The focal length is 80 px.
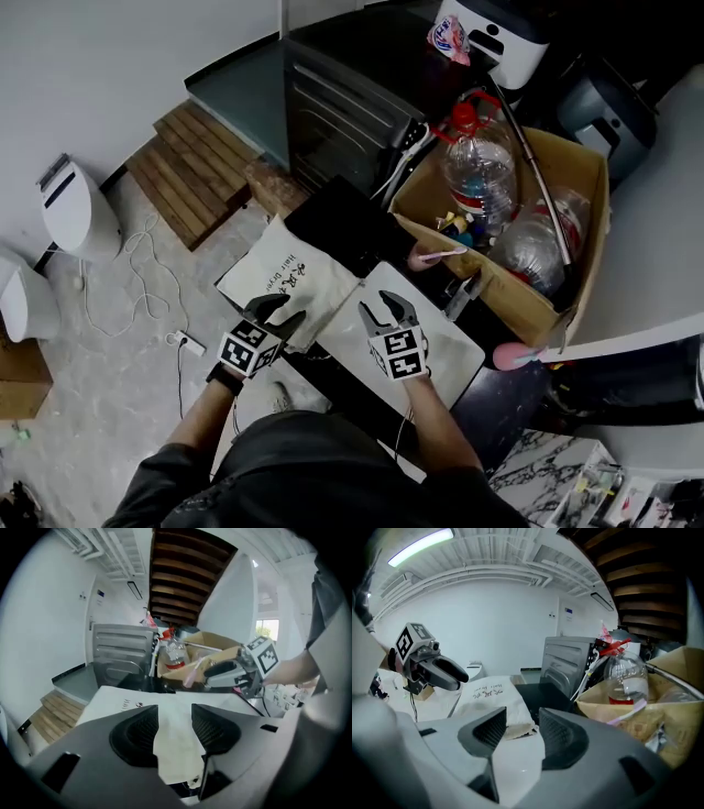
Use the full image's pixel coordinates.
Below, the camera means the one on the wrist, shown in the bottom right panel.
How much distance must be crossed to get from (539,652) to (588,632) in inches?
74.42

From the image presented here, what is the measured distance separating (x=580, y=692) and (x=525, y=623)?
184.7 cm

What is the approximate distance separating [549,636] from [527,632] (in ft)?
1.92

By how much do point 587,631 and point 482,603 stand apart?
3.10 meters

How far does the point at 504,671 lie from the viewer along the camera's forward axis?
6.822ft

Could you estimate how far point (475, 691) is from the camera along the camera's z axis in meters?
0.28

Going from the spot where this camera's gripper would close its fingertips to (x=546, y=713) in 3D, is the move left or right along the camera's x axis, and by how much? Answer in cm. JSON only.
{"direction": "right", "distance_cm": 3.4}

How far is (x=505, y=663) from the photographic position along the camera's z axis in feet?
6.61

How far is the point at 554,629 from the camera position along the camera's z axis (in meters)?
2.00

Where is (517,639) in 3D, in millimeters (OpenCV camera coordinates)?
(-158, -666, 1889)

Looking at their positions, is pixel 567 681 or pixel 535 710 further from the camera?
pixel 567 681

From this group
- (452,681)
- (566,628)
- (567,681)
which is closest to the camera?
(452,681)

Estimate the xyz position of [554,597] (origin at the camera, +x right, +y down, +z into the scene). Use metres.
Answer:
(0.762, -1.822, 1.688)

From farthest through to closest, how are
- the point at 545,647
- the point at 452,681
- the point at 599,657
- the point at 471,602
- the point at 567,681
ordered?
the point at 471,602, the point at 545,647, the point at 567,681, the point at 599,657, the point at 452,681

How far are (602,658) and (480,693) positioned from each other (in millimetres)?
580

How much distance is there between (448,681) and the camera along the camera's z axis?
137 millimetres

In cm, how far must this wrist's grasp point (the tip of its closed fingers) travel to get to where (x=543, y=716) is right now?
3.5

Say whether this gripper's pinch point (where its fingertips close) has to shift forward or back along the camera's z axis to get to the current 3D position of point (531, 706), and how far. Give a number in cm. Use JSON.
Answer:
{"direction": "forward", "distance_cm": 20.5}

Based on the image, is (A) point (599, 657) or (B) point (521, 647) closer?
(A) point (599, 657)

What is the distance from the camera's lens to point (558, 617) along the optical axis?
6.255 ft

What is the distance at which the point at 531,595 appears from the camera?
1.58 metres

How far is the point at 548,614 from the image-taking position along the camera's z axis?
71.85 inches

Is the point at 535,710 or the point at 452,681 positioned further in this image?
the point at 535,710

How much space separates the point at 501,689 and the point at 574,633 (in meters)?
2.69

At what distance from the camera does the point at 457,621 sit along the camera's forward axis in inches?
55.59

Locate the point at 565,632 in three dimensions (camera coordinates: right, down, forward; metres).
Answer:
(1.160, -1.001, 2.095)

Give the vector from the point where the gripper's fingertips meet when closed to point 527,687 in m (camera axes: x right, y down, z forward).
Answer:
(0.024, 0.051, 0.337)
